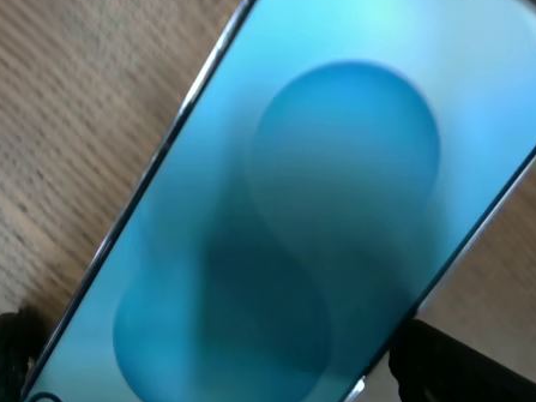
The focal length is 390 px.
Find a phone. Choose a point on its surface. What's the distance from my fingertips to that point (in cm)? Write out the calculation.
Where the fingertips would meet: at (212, 337), depth ≈ 9.5 cm
Phone: at (385, 95), depth ≈ 8.5 cm
Forward = object depth - fingertip depth = 8.5 - 9.5 = -1.0 cm
Right of the fingertips ≈ 3.8 cm
Down from the fingertips ≈ -5.7 cm
Total distance = sqrt(forward^2 + right^2 + down^2) = sqrt((-1.0)^2 + 3.8^2 + (-5.7)^2) = 6.9 cm
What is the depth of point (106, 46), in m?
0.087
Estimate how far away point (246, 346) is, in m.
0.096
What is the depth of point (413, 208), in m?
0.090
